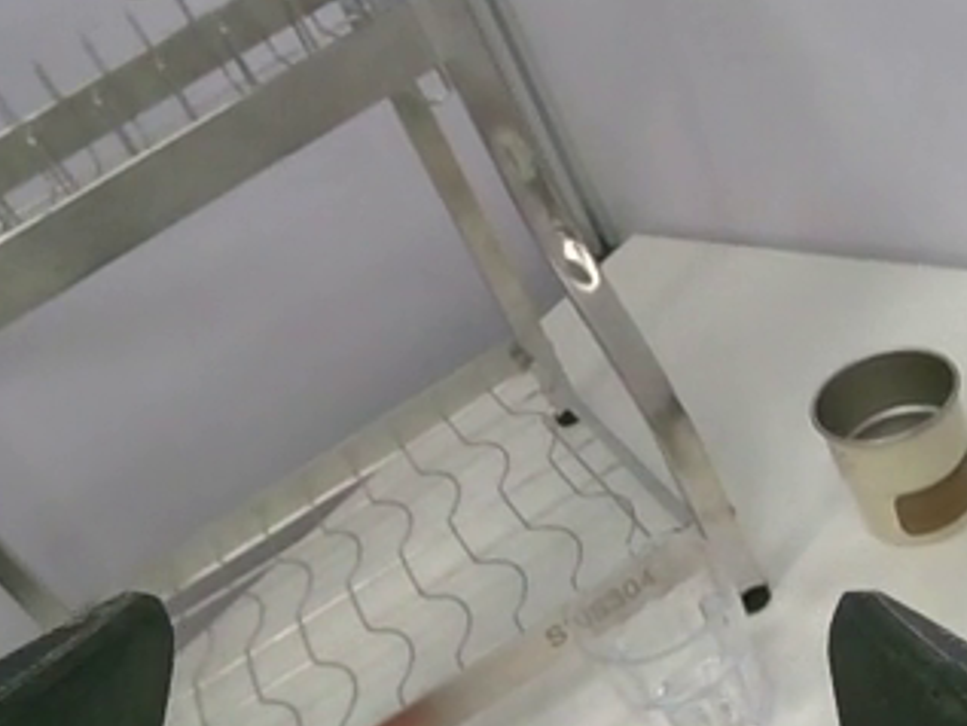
Input: Which horizontal direction does the beige cup located at column 889, row 425 take toward the dish rack located at column 376, row 596 in this image, right or left?
Output: Left.
Input: is the beige cup located at column 889, row 425 too wide for a gripper opening of 3.3cm?
Output: Yes.
Input: To get the dish rack located at column 376, row 596 onto the beige cup located at column 889, row 425, is the required image direction down or up?
Output: Up.
